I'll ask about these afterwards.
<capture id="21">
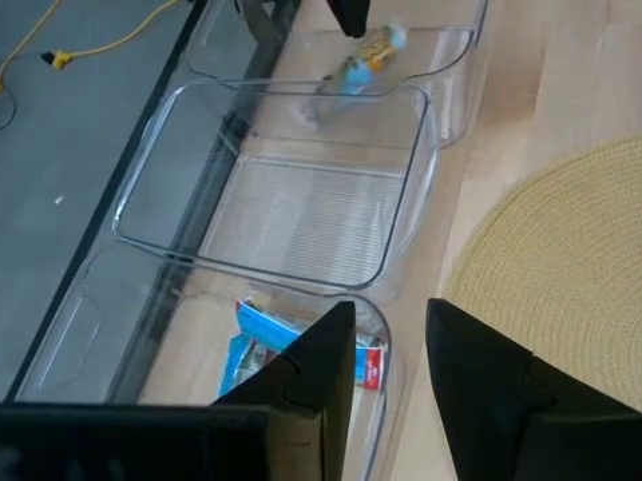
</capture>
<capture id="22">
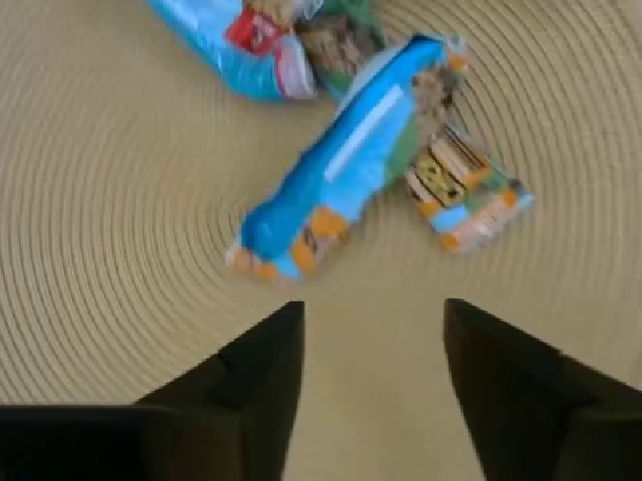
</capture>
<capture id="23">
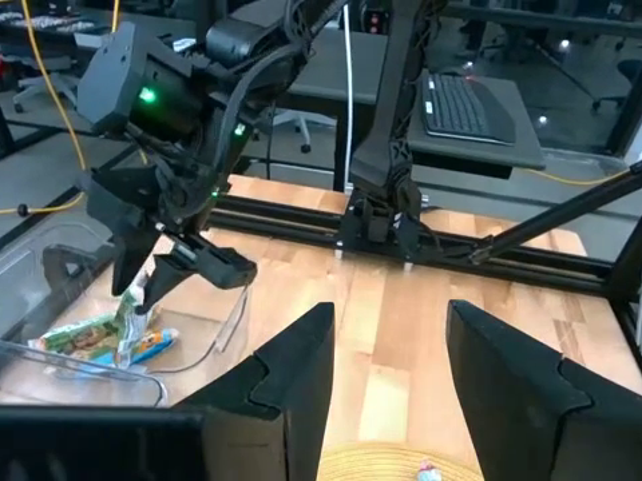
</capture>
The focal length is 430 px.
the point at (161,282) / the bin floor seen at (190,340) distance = 145 mm.
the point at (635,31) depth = 2928 mm.
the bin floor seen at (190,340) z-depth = 521 mm.
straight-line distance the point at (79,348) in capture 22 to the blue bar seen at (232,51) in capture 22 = 158 mm.
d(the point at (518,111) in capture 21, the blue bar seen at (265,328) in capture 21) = 291 mm.
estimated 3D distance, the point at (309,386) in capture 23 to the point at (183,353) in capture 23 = 467 mm.
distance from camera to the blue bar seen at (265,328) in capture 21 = 347 mm.
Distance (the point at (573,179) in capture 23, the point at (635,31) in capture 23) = 1161 mm.
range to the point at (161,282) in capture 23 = 401 mm.
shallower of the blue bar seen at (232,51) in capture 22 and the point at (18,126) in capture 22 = The blue bar seen at (232,51) in capture 22.
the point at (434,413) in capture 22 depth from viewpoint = 190 mm.
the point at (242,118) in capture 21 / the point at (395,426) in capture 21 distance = 345 mm.
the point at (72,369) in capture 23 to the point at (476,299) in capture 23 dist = 504 mm.
